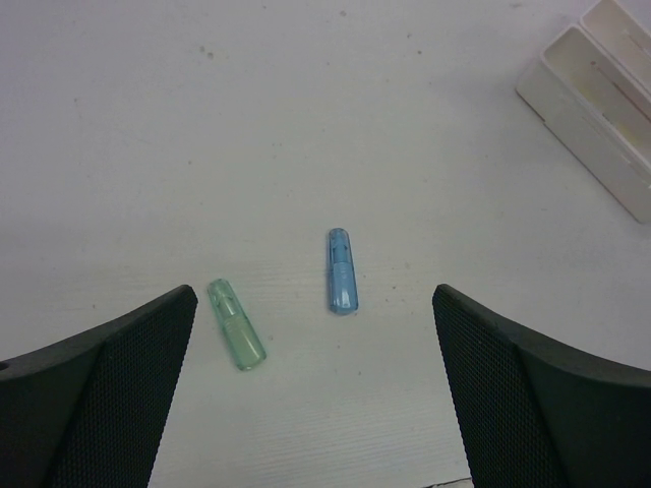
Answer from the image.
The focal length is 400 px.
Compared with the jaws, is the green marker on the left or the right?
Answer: Left.
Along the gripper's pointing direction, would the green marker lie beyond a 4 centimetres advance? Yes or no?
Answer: Yes.
